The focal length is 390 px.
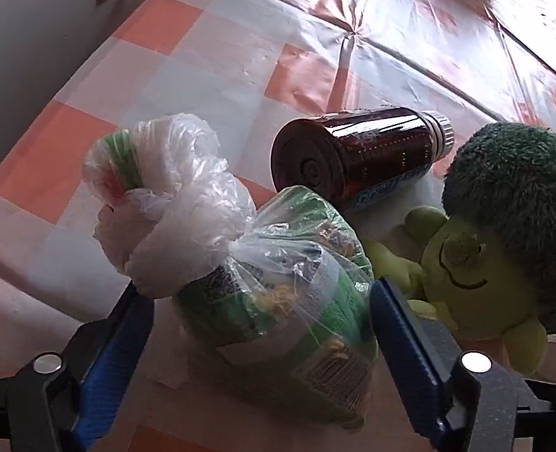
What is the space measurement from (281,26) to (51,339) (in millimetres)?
228

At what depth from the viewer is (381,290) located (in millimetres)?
109

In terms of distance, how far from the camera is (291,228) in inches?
4.53

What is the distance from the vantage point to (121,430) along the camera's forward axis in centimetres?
11.2

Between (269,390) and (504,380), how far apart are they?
6.7cm

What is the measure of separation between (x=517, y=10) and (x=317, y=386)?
74.3 cm

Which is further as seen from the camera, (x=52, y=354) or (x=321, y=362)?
(x=321, y=362)

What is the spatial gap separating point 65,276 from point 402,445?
15.2cm

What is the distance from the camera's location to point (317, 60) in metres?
0.234

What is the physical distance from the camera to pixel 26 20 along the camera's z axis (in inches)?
12.91

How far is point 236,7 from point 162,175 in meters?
0.198

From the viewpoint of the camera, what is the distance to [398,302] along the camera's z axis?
102 mm

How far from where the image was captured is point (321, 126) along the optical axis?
13.9cm

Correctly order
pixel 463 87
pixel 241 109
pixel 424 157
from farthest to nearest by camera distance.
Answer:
pixel 463 87, pixel 241 109, pixel 424 157

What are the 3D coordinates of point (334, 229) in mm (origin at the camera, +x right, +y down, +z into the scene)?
(17, 1, 119)

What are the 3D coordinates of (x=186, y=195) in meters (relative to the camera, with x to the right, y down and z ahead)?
(-0.021, -0.007, 0.086)

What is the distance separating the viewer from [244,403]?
0.130 metres

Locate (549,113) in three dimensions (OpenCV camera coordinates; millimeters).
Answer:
(316, -121, 356)

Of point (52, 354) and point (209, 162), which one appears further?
point (209, 162)

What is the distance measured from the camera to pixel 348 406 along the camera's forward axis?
111 mm

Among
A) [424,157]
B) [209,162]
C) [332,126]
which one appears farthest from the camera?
[424,157]

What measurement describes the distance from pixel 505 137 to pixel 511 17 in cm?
54.7

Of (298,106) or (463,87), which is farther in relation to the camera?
(463,87)
